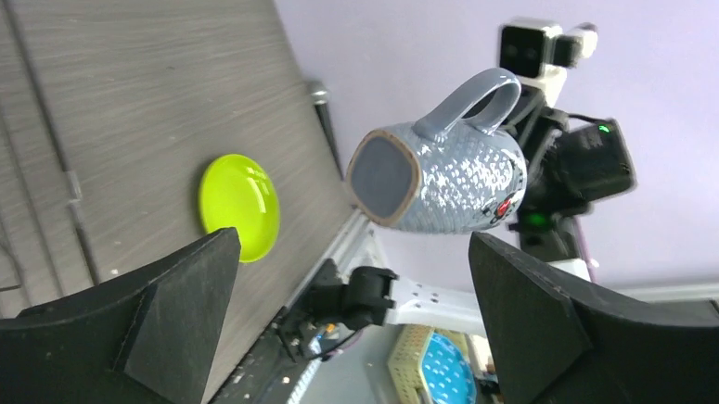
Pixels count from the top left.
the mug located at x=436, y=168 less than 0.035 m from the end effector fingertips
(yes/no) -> No
